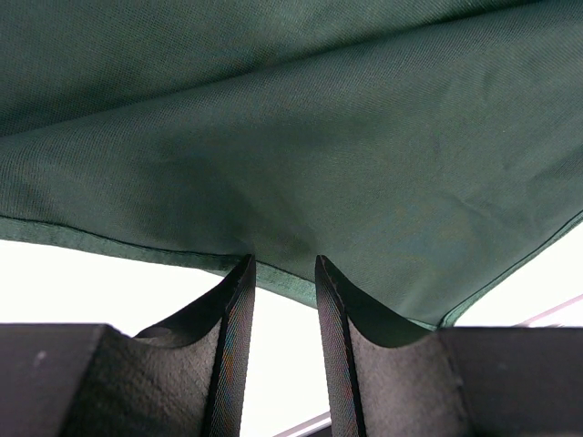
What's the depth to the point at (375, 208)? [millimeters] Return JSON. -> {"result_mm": 146}
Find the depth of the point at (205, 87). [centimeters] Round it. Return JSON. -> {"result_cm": 11}
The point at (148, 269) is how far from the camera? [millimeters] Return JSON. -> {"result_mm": 155}
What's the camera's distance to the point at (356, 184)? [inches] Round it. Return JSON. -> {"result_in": 5}
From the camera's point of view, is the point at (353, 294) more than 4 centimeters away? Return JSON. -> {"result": true}
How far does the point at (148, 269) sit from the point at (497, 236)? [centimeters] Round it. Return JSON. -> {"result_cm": 16}
